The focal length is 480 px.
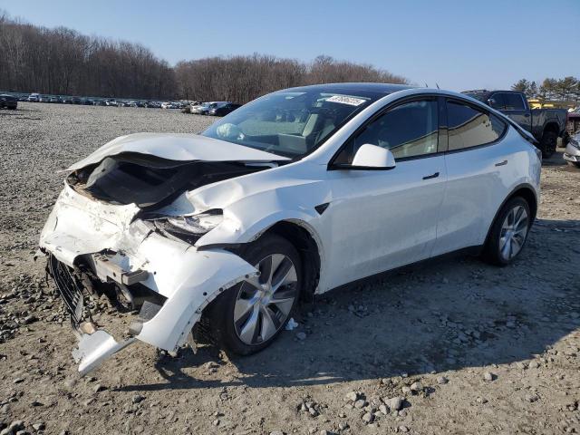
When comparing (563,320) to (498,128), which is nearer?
(563,320)

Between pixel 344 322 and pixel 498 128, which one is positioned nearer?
pixel 344 322

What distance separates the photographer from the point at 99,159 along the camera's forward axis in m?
3.34

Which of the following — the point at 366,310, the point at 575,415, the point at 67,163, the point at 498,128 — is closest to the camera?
the point at 575,415

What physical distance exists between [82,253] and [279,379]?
139 cm

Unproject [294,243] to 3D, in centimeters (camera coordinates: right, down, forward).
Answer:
(3, 17, 317)

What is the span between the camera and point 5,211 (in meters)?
6.09

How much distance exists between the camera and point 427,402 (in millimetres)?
2723

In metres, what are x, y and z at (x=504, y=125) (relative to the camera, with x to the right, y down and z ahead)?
(2.20, -0.94, 4.89)

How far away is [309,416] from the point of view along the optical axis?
100 inches

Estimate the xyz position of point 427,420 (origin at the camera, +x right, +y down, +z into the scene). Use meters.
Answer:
(0.74, 1.09, 2.58)

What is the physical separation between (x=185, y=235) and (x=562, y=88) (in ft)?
244

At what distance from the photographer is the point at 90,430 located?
2361 millimetres

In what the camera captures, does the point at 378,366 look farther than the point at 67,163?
No

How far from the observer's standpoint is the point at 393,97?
3789 millimetres

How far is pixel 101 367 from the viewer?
113 inches

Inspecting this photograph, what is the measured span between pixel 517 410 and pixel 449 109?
2.57 meters

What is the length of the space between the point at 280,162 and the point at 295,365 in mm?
1318

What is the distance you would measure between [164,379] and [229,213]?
1046 mm

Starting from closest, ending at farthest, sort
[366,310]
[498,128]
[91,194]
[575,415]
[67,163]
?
1. [575,415]
2. [91,194]
3. [366,310]
4. [498,128]
5. [67,163]

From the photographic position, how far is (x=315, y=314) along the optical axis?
12.1 feet

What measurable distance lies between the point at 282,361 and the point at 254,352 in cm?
19

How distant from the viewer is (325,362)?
10.0 feet
